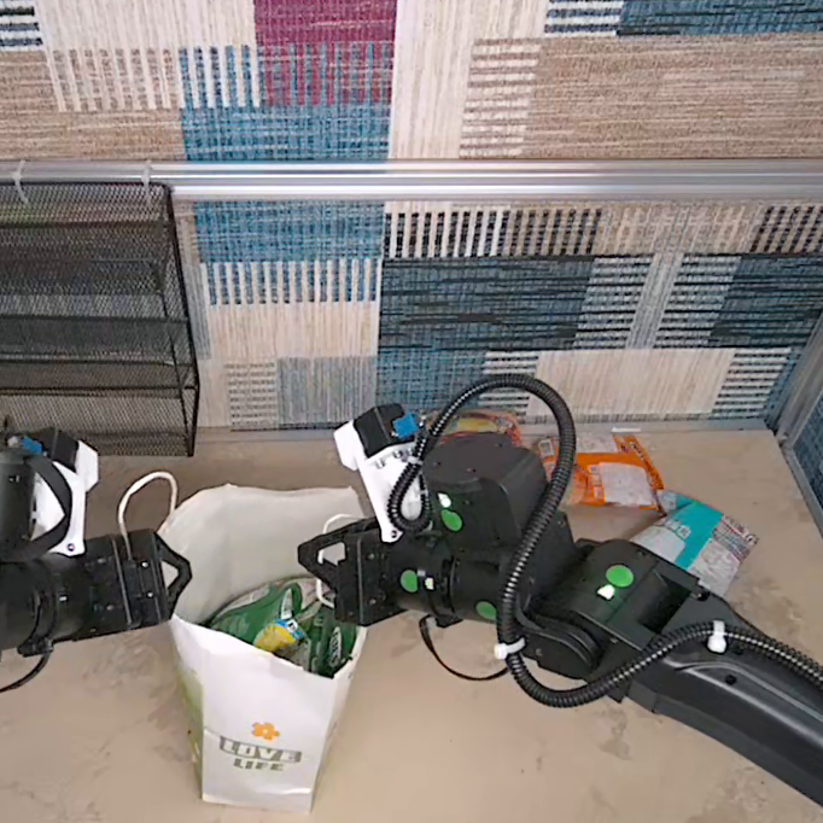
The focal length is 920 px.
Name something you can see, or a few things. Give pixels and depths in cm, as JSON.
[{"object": "black wire mesh shelf", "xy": [19, 317], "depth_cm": 112.9}]
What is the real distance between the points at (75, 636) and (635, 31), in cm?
77.1
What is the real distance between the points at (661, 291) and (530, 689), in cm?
77.9
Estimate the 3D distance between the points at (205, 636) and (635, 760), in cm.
49.0
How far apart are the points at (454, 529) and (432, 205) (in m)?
0.604
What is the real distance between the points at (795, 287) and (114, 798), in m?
0.996
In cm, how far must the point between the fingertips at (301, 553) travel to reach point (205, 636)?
10.3
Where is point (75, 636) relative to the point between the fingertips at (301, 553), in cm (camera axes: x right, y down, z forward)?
-15.2, 5.4, -9.6
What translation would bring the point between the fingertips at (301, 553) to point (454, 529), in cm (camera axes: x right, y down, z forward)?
9.6, -2.0, -16.5
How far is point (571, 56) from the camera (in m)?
0.899
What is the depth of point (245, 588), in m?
0.968
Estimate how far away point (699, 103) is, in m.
0.943
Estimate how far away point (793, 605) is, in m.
1.072
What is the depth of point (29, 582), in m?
0.565
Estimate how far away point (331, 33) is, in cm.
87.6
